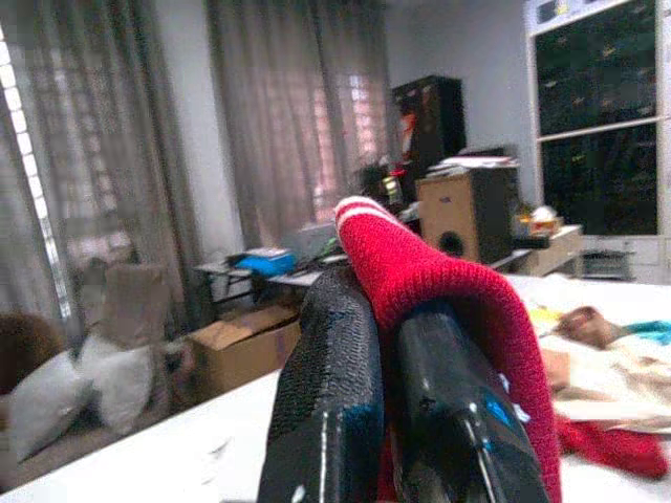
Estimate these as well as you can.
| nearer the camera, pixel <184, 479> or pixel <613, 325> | pixel <184, 479> |
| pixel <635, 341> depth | 60.1 cm |
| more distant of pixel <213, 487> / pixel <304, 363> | pixel <213, 487> |
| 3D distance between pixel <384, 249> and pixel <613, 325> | 69.4 cm |
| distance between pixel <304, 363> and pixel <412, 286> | 2.1 cm |
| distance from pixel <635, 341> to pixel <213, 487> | 60.9 cm |
